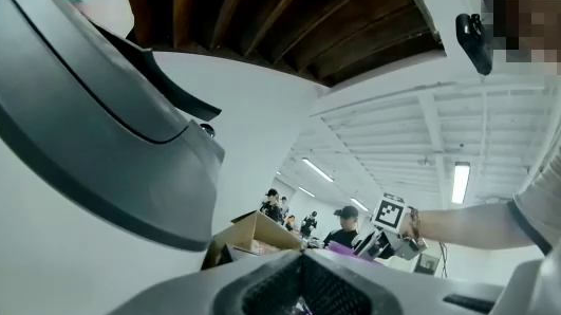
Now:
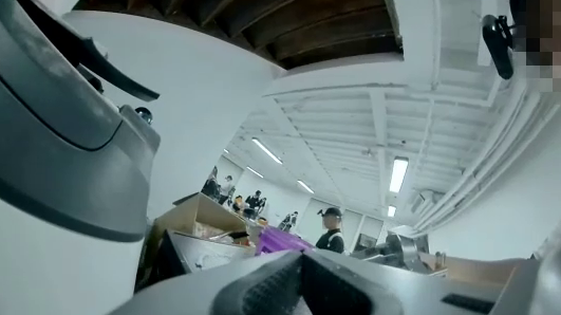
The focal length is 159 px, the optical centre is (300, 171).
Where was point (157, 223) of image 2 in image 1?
[216, 240]
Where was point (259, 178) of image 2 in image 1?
[311, 197]
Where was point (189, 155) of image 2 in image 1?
[246, 177]
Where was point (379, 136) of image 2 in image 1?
[435, 142]
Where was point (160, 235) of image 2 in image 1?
[218, 250]
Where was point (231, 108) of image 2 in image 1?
[282, 130]
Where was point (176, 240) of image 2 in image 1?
[236, 255]
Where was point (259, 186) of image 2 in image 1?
[312, 206]
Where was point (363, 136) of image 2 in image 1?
[418, 145]
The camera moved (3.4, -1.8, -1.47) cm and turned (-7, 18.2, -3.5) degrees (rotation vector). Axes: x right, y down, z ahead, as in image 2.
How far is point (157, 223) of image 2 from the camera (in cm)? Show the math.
Match in image 1: (216, 240)
Lens distortion: too large to triangulate
Estimated depth ≈ 78.8 cm
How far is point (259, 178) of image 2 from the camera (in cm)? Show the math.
Match in image 1: (311, 197)
Lens distortion: small
Without the rotation = (311, 197) rotated by (7, -18.2, 3.5) degrees = (259, 177)
Disparity in y = 177 - 178 = -1 px, too small to triangulate
Estimated depth ≈ 518.6 cm
